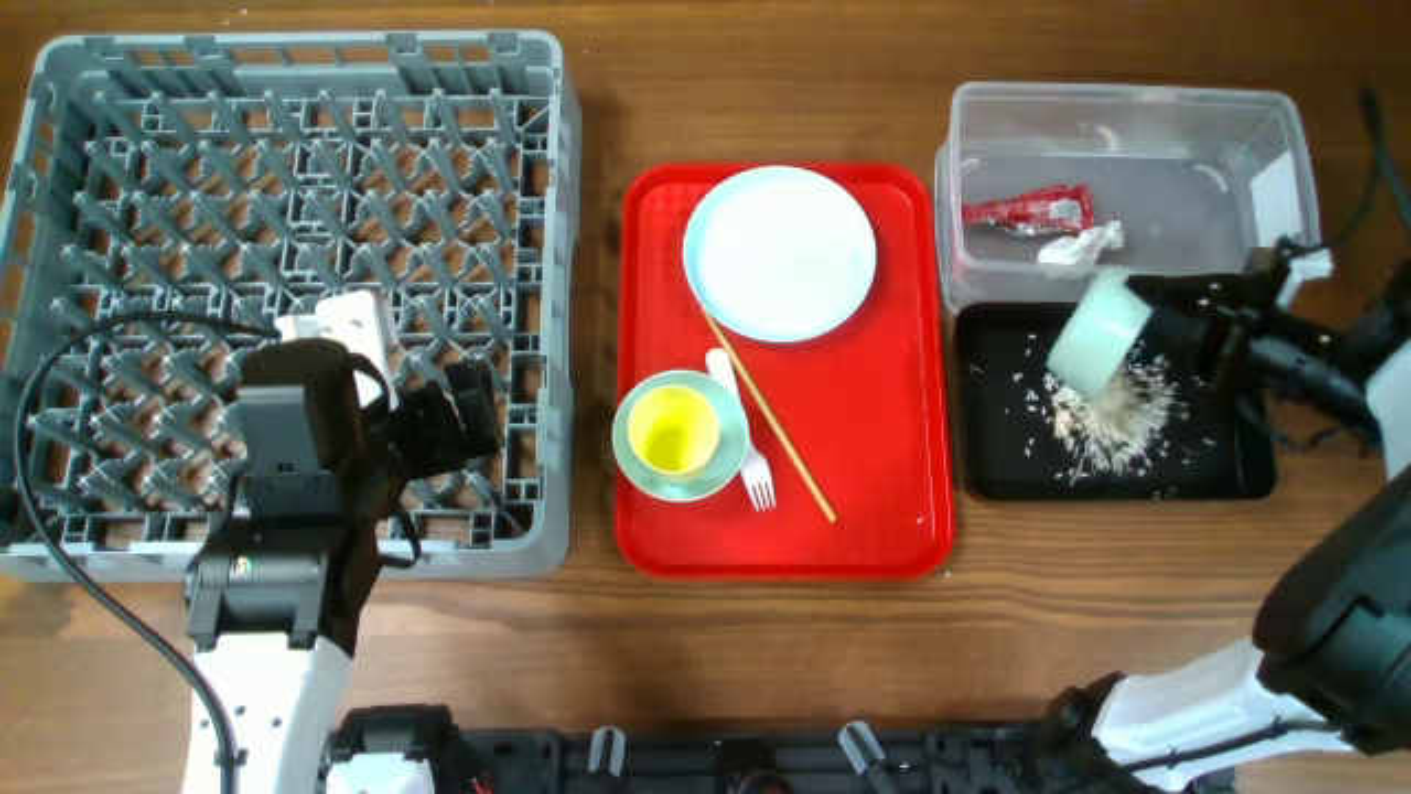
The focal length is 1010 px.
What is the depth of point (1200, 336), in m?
0.739
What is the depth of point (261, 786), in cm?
45.5
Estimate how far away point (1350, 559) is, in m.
0.465
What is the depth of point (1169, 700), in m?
0.611
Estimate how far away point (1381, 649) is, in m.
0.459
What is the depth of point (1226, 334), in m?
0.721
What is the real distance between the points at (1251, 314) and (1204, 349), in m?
0.049
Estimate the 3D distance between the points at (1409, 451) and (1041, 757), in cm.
34.0
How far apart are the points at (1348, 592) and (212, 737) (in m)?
0.527
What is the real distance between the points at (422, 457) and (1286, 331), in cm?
61.1
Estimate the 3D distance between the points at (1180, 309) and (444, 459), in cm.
54.6
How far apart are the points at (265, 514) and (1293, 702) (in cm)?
54.7
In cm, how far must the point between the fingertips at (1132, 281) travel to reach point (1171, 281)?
2.9
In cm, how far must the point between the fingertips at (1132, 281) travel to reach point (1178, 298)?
3.7
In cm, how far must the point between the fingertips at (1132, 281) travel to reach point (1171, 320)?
5.1
